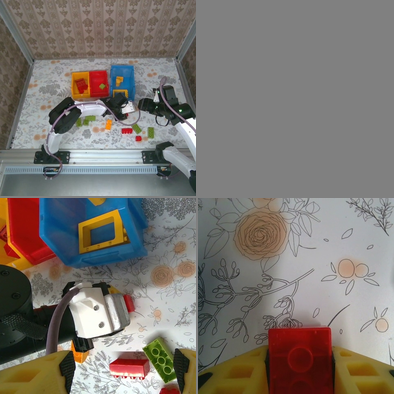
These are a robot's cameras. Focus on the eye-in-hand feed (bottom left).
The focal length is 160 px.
**Question:** Alignment to the red brick seen at (129, 368), two components please: lateral and vertical. (Unit: inches) Answer in a sentence.
**Answer:** That's 0.5in right and 5.8in down.

**Question:** Quick sanity check: is the green brick seen at (161, 358) closer than 20in to the end effector tips?
**Answer:** yes

**Question:** In the approach direction, what's the distance between the fingertips and the red brick seen at (129, 368) in inches? Tell me briefly.
**Answer:** Around 4.6in to go.

